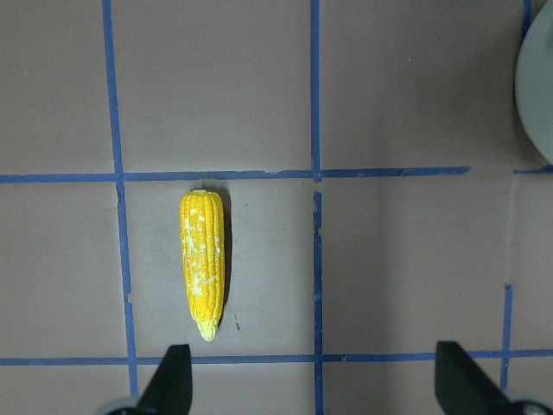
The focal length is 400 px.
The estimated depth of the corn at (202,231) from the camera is 0.447 m.
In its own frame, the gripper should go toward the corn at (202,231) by 0.098 m to the left and 0.002 m up.
